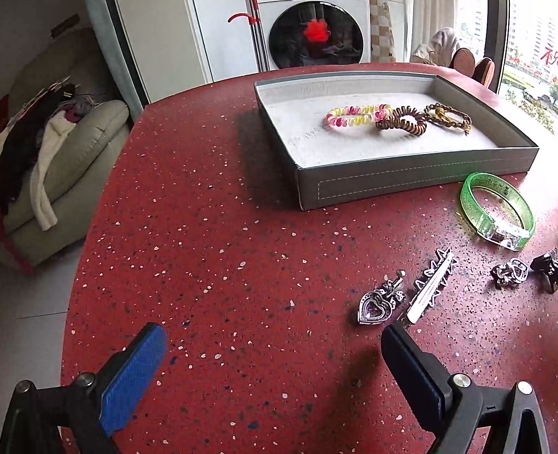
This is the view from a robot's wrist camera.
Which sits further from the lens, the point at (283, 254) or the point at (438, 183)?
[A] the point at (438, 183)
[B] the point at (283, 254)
A
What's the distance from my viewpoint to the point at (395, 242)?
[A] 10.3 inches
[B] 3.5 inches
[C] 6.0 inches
C
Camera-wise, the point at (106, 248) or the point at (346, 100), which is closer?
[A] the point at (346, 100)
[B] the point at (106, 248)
B
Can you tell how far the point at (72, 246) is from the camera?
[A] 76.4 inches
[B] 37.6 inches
B
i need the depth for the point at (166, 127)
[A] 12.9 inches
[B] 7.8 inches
A
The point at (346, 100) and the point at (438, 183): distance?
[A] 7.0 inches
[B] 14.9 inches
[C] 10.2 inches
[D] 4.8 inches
A
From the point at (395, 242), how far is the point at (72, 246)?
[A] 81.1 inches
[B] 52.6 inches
B
